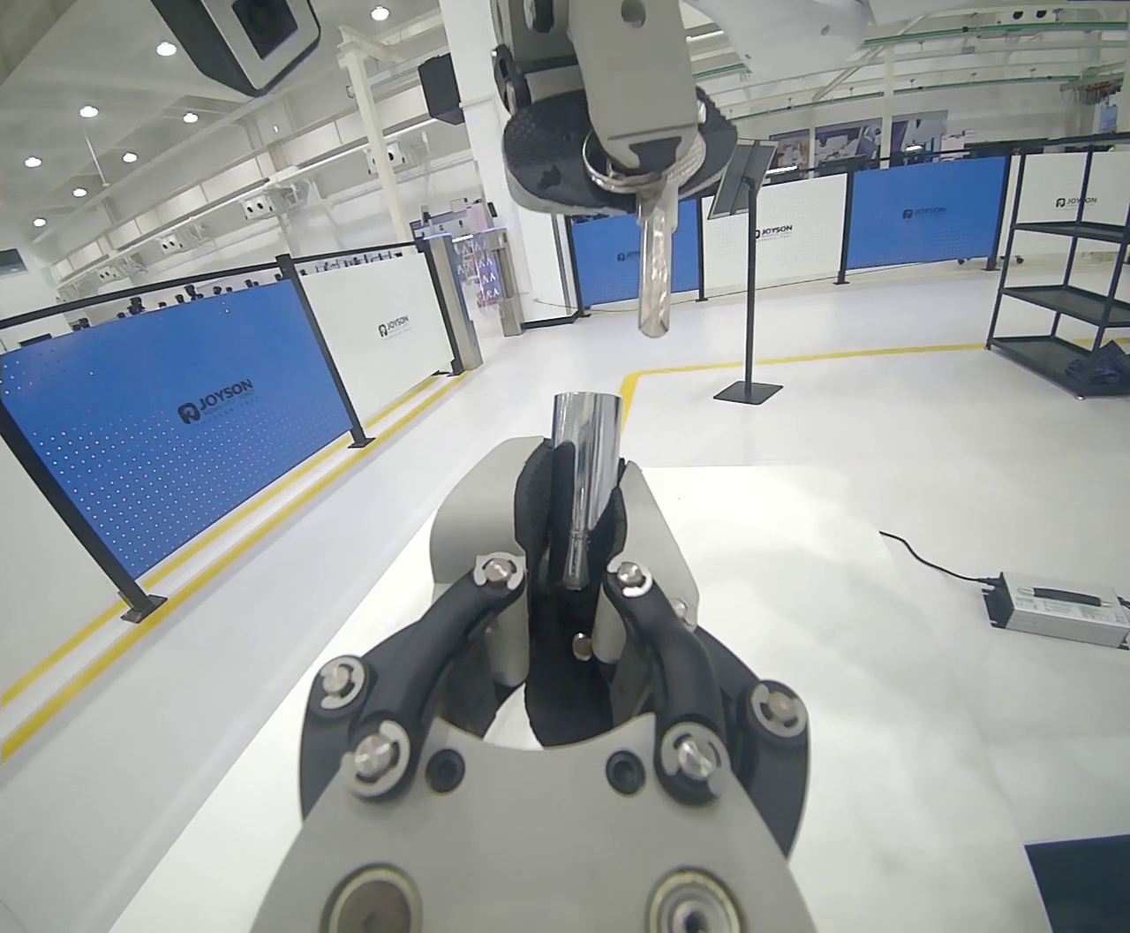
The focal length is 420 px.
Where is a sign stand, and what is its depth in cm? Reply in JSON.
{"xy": [743, 176], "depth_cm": 190.6}
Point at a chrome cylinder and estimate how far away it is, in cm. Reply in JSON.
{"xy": [586, 419], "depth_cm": 11.8}
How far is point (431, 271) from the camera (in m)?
3.719
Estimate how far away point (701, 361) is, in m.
2.967
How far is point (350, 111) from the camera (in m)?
4.981
